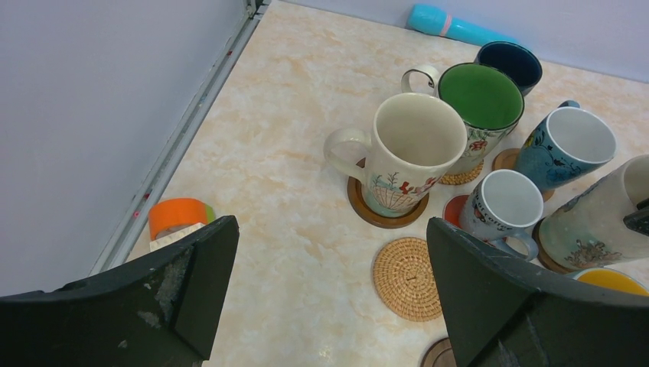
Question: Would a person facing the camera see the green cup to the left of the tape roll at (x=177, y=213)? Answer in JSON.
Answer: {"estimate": "yes"}

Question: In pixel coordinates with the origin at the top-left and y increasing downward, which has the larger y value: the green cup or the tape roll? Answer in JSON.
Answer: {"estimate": "the tape roll"}

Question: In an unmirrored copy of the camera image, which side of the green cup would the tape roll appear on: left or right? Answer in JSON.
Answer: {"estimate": "left"}

